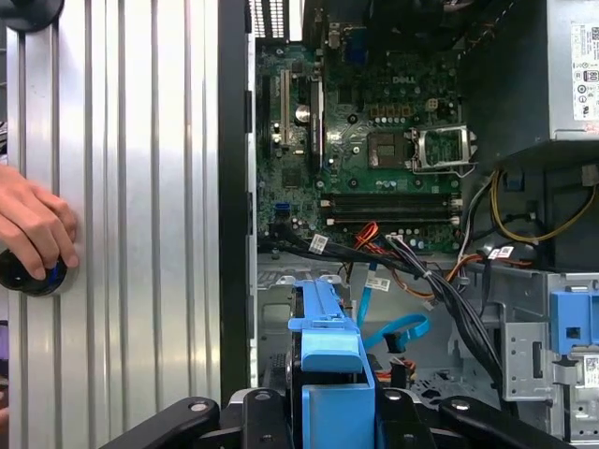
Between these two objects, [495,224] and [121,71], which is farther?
[121,71]

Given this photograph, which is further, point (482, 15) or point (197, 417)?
point (482, 15)

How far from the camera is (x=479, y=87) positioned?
399 millimetres

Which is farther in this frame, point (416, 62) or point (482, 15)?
point (416, 62)

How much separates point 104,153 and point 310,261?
0.276 meters

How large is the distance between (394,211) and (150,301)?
30.4cm

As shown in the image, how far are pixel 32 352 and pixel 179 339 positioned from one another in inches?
6.95

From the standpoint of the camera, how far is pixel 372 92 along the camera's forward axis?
432mm

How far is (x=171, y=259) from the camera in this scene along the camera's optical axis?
44.1cm

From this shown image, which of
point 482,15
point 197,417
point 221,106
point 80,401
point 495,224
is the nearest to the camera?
point 197,417

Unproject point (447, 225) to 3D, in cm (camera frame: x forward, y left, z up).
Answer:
(43.1, -17.5, 0.3)

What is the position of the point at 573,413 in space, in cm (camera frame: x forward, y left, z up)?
(28.6, -21.5, -14.4)

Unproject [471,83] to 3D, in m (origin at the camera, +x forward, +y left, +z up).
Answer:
(0.414, -0.196, 0.163)

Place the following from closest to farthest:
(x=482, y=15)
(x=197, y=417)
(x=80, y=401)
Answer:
1. (x=197, y=417)
2. (x=482, y=15)
3. (x=80, y=401)

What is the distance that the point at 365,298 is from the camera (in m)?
0.386

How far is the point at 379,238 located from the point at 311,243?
78 mm

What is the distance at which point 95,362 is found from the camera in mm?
437

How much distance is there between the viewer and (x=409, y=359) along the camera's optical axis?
1.456 ft

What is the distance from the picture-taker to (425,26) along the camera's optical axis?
14.17 inches

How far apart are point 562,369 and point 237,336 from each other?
249mm

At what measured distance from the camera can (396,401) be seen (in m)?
0.110

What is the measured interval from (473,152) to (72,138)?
18.22 inches

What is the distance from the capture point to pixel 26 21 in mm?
440
